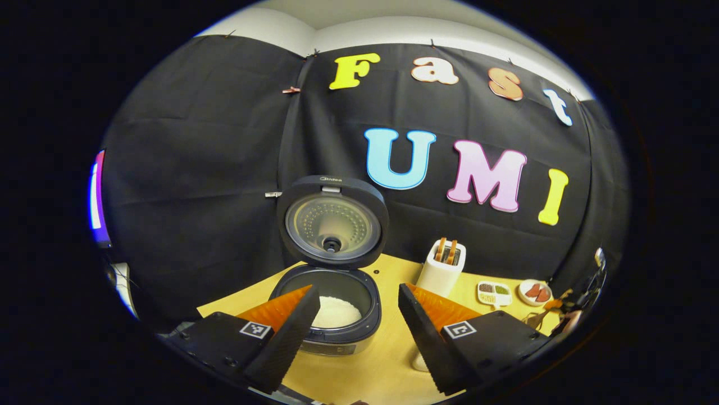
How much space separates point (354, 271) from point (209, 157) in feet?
2.605

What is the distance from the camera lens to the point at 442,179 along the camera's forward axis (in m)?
0.679

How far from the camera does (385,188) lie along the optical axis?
0.782 m

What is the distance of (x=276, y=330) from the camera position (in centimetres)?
6.8

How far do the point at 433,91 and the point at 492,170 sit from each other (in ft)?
1.601

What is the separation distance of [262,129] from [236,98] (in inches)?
10.36

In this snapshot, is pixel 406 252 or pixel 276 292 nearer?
pixel 276 292

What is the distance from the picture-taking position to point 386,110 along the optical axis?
727 millimetres

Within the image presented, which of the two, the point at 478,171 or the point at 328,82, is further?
the point at 328,82

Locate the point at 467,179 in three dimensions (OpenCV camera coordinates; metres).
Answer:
(0.446, -0.124, 0.635)

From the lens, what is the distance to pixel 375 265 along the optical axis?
681 millimetres

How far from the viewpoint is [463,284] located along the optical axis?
54.2 cm

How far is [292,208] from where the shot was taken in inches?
13.06

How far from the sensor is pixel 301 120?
88.0 centimetres

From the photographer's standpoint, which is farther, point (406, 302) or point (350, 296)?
point (350, 296)

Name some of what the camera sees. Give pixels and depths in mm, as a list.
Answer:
- rice cooker [337, 337]: 219 mm
- toaster [442, 267]: 443 mm

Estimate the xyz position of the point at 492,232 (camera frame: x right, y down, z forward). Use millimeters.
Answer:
(571, 131, 606)

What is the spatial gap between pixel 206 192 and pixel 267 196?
343 mm
